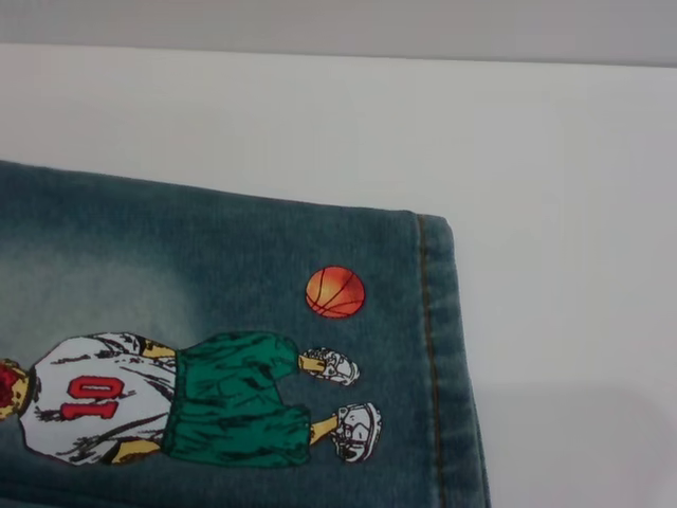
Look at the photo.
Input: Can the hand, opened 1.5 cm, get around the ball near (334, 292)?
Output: No
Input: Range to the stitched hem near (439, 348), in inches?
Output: 10.9 in
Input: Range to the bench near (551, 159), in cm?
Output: 35.7 cm
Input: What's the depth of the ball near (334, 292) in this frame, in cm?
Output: 29.1 cm
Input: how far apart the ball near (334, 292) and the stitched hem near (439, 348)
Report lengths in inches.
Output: 2.1 in
